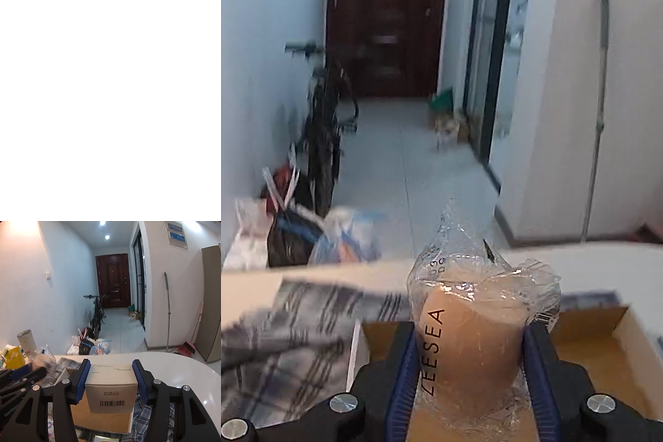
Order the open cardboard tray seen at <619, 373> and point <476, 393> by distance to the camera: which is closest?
point <476, 393>
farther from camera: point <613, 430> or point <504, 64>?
point <504, 64>
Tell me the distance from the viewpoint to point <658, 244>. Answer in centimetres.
157.3 cm
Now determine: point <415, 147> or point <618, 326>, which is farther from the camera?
point <415, 147>
